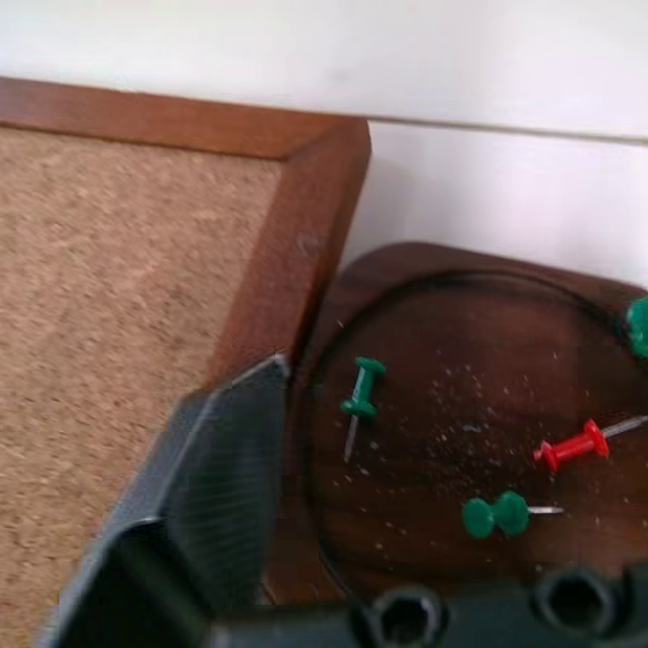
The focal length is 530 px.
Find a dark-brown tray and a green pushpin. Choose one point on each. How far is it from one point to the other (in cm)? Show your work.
Dark-brown tray: at (419, 289), depth: about 13.6 cm
Green pushpin: at (366, 397), depth: about 12.6 cm
Offset in the image plane: about 2.9 cm
Depth offset = 13.6 - 12.6 = 1.0 cm
Total distance = sqrt(offset in the image plane^2 + depth offset^2) = sqrt(2.9^2 + 1.0^2) = 3.1 cm
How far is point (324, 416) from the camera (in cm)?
12.4
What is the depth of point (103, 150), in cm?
15.2
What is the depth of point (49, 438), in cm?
12.2
